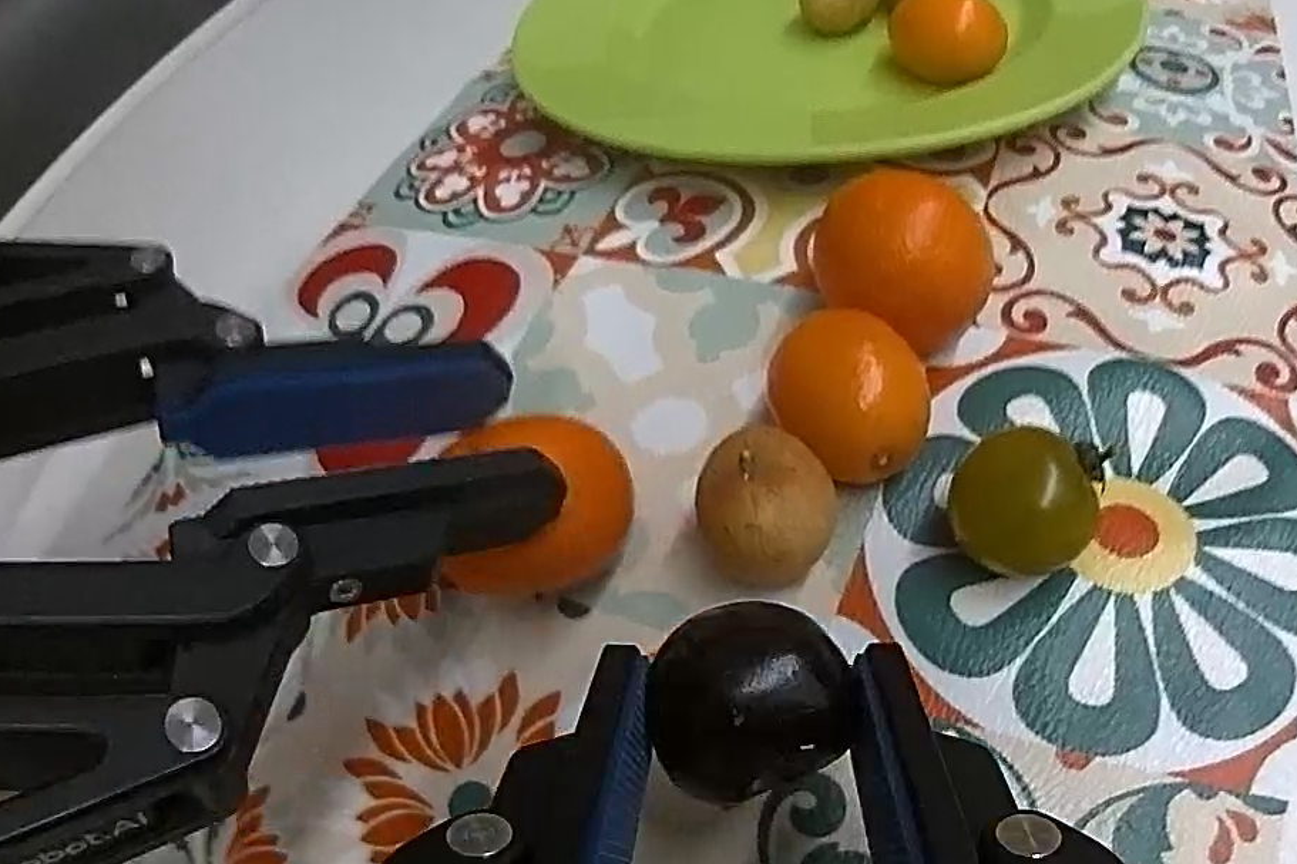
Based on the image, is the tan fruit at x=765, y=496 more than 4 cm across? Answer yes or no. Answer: no
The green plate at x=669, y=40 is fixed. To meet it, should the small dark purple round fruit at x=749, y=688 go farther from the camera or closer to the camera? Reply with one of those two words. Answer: farther
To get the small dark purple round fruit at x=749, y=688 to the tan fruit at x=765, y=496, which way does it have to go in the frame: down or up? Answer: up
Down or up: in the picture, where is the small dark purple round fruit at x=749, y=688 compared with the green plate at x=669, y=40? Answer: down
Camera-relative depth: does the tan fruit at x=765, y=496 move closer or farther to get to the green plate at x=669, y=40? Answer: farther
